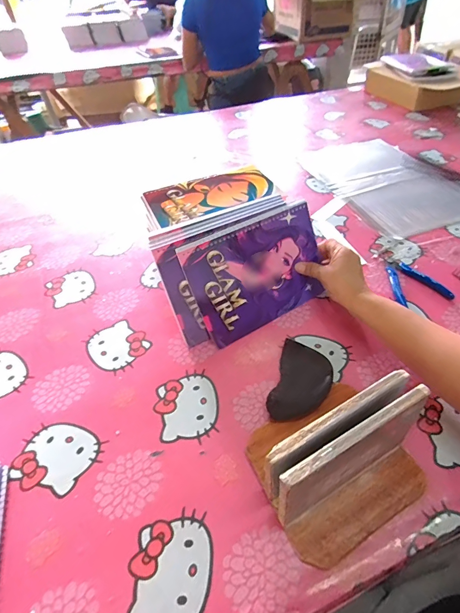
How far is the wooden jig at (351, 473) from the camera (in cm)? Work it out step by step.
Edges: (260, 484), (429, 394)
True size ≈ 18.4 cm
Size in the image = sqrt((429 - 260)^2 + (484 - 394)^2) = 191 px
Focal length ≈ 350 px
Depth = focal length * true size / size in the image = 350 * 18.4 / 191 = 33.7 cm
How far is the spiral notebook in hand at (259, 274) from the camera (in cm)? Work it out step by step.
Edges: (193, 296), (317, 246)
True size ≈ 19.0 cm
Size in the image = sqrt((317 - 193)^2 + (296 - 246)^2) = 134 px
Depth = focal length * true size / size in the image = 350 * 19.0 / 134 = 49.6 cm
